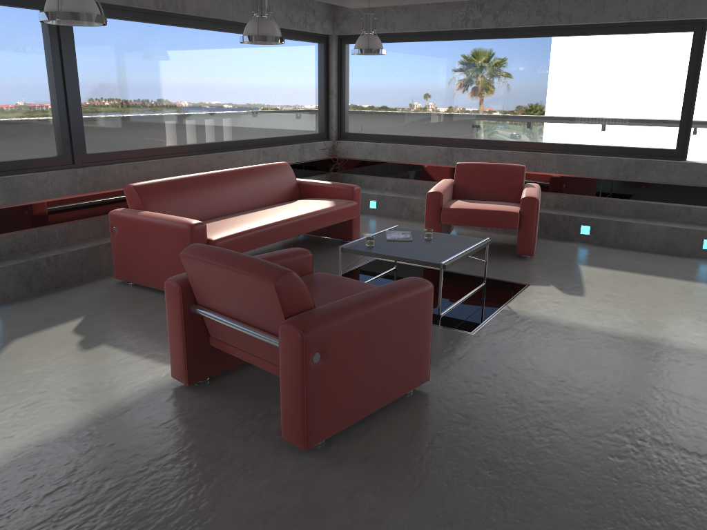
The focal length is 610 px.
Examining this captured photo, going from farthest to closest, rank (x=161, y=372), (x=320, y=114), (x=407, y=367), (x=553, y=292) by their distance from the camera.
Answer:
(x=320, y=114) > (x=553, y=292) > (x=161, y=372) > (x=407, y=367)

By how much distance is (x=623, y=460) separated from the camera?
2933mm

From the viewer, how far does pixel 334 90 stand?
29.6 feet

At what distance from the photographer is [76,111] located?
5713 mm

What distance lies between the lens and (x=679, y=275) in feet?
19.4

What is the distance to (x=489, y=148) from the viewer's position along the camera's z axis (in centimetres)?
806

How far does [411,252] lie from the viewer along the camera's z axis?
5.02 metres

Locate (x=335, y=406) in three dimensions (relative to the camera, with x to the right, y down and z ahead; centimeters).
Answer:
(-9, 69, 299)

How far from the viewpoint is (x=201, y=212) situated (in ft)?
19.4

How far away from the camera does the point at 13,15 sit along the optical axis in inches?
203

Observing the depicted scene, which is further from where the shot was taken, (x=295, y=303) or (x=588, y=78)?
(x=588, y=78)

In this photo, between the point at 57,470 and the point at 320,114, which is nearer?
the point at 57,470

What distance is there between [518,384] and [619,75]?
497 cm

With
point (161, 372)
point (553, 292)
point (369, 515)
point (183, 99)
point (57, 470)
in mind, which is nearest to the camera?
point (369, 515)

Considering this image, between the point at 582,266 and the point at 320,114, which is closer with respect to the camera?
the point at 582,266

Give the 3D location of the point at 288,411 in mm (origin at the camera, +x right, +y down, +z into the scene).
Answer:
(-310, 698, 2913)

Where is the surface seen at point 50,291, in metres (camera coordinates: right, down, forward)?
(-2.61, 0.23, 5.28)

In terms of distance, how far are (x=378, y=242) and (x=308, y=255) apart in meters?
1.36

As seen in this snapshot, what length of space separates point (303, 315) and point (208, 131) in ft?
16.2

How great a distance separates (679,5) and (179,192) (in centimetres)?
555

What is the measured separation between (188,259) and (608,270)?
4.41 meters

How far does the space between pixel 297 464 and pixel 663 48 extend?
6.38m

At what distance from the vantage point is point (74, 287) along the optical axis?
540 centimetres
